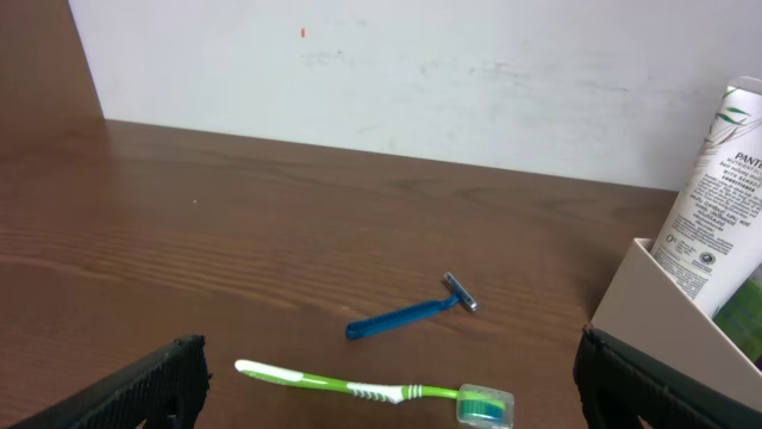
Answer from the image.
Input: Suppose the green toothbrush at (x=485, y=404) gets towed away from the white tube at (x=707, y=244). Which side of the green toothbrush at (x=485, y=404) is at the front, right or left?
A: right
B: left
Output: B
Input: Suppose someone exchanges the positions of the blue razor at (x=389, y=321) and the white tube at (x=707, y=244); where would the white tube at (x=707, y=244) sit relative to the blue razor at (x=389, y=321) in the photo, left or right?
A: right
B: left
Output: B
